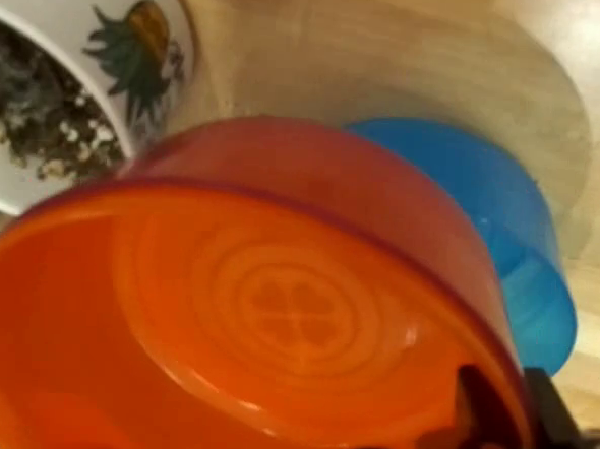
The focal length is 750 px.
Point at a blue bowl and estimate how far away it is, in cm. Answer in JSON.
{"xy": [500, 209], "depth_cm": 21.4}
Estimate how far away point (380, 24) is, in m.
0.218
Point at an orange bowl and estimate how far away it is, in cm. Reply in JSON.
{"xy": [293, 316], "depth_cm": 20.0}
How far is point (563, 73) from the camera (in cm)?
21.6
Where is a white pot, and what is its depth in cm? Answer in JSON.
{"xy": [105, 7], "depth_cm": 19.6}
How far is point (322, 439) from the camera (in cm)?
22.0
